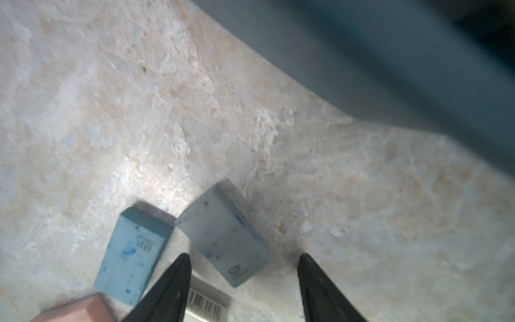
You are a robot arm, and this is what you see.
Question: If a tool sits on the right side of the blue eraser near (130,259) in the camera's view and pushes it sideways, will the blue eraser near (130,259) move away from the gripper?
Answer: yes

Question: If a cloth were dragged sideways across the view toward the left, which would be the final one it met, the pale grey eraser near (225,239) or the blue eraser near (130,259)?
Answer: the blue eraser

